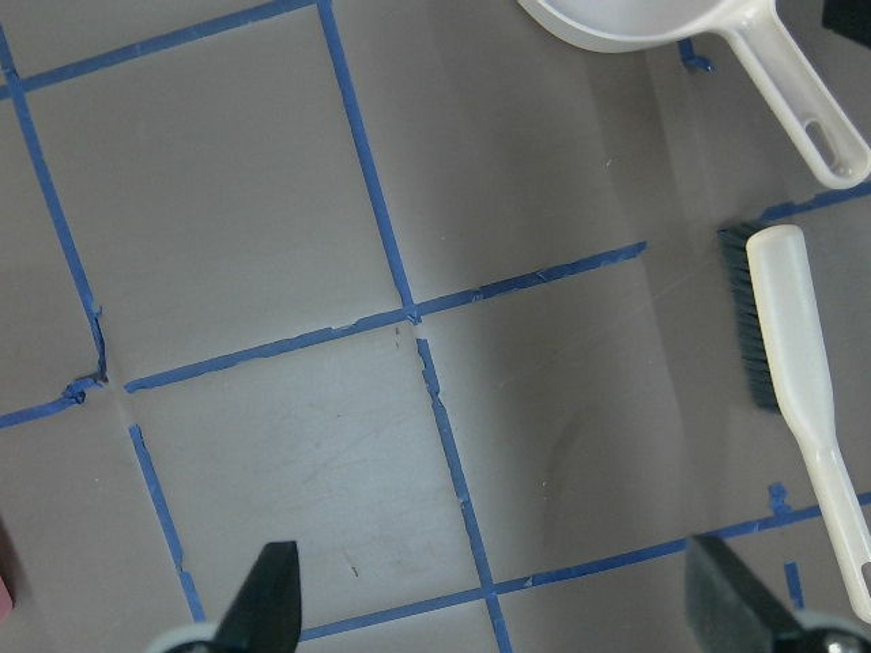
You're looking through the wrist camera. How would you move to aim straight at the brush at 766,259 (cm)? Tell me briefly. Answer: Correction is 20.3 centimeters to the right and 7.4 centimeters up.
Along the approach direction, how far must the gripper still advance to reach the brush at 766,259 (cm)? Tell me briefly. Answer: 27.1 centimeters more.
